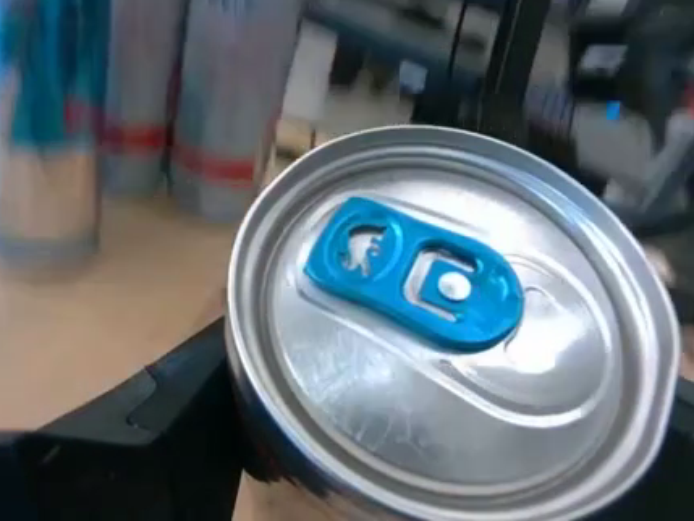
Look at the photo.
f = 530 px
the blue can near (31,25) left/right of gripper:
left
distance from camera to the blue can near (31,25):
18.1 cm
the blue can near (31,25) height off gripper centerline, wrist view:
6.2 cm up
